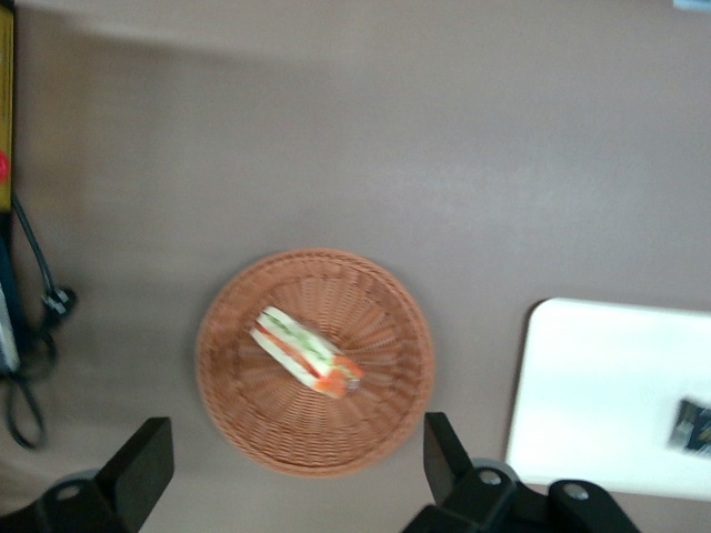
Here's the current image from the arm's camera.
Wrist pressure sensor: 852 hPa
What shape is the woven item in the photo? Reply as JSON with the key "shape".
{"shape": "round"}
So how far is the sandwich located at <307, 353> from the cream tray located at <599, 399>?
Approximately 16.6 inches.
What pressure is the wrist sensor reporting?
The wrist sensor is reporting 852 hPa.
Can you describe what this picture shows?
A robot gripper's black fingers are at the bottom edge of a view of a grey surface, with food in a woven basket, a white rounded-corner object on the right and black cables on the left.
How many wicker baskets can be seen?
Just one
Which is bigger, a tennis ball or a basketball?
A basketball
